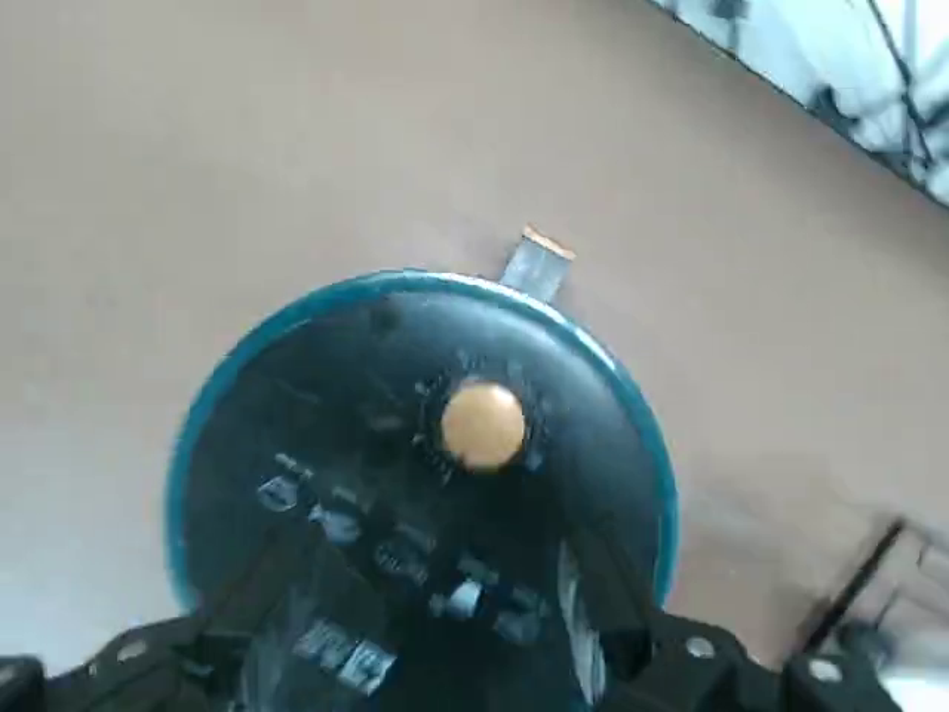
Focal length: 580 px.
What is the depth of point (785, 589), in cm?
49.5
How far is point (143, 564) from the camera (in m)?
0.50
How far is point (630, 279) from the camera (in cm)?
47.7
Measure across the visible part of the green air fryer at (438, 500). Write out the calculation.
Actual size ≈ 20.8 cm
Edge pixels: (171, 576), (662, 438)
Apparent size = √((662 − 171)² + (576 − 438)²) = 510 px
